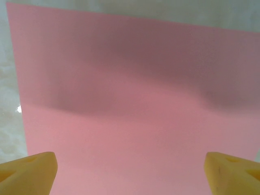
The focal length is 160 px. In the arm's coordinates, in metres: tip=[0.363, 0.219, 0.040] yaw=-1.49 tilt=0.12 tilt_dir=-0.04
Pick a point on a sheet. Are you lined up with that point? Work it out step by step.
Sheet: pixel (134, 102)
Going straight down, the gripper lands at: (130, 132)
Gap right in the image ≈ 0.003 m
Gap up in the image ≈ 0.025 m
Image right, in the arm's axes = (cos(yaw), sin(yaw)) = (cos(-1.49), sin(-1.49)) = (0.081, -0.997)
Image up, in the arm's axes = (-sin(yaw), cos(yaw)) = (0.997, 0.081)
Move = gap right * image right + gap up * image up = 0.003 * (0.081, -0.997) + 0.025 * (0.997, 0.081) = (0.025, -0.001) m
Goal = tip + move = (0.363, 0.219) + (0.025, -0.001) = (0.388, 0.218) m
Distance to move = sqrt(0.025^2 + (-0.001)^2) = 0.025 m
Lined up (within 0.02 m)? 0.025 >= 0.02, so no
